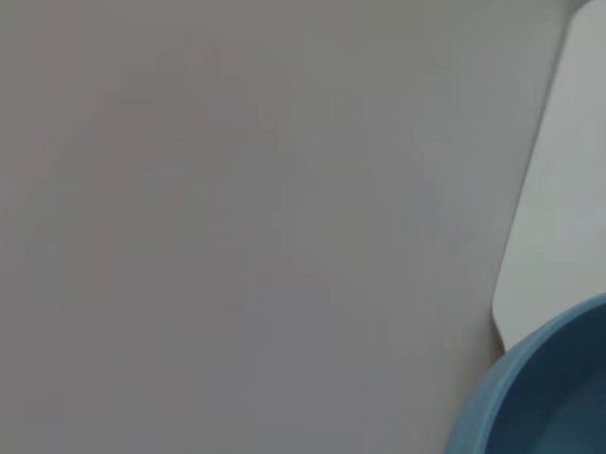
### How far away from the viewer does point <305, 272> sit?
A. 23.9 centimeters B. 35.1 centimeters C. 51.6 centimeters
B

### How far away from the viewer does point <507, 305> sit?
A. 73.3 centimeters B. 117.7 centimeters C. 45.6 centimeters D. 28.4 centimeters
C

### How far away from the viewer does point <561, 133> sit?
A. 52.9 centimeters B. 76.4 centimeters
A

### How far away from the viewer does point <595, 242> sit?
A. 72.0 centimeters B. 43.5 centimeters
B

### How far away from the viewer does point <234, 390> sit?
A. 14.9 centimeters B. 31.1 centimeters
B

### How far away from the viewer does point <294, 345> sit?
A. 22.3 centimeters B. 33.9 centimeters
B

